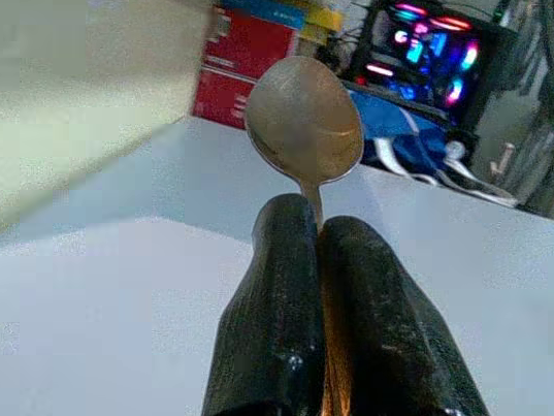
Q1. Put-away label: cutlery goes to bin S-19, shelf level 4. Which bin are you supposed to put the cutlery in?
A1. Bin S-19

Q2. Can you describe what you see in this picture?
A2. My dark gripper fingers are pointed at a spoon above a white surface, with red boxes and a computer with colorful glowing lights in the background.

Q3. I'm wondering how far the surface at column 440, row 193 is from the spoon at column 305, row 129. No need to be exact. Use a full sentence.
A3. The direct distance between the spoon at column 305, row 129 and the surface at column 440, row 193 works out to 684 mm.

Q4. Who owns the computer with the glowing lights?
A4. I can't tell from the photo.

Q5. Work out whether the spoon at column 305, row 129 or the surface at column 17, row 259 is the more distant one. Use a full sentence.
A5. Comparing the spoon at column 305, row 129 with the surface at column 17, row 259, the object at greater depth is the surface at column 17, row 259.

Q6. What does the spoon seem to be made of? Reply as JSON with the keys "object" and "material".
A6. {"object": "spoon", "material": "metal"}

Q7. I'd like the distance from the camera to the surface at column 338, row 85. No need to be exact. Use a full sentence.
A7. Looking through the camera, the surface at column 338, row 85 is about 138 mm away.

